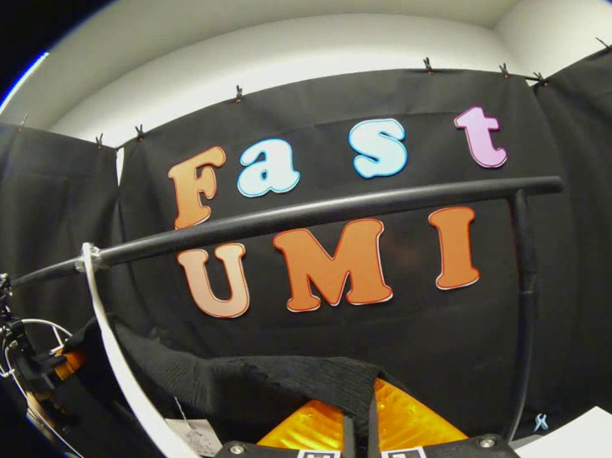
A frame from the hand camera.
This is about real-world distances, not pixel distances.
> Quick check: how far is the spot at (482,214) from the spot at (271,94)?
About 41.2 inches apart.
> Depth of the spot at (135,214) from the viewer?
Its depth is about 44.2 inches.
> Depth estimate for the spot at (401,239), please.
That's 34.8 inches.
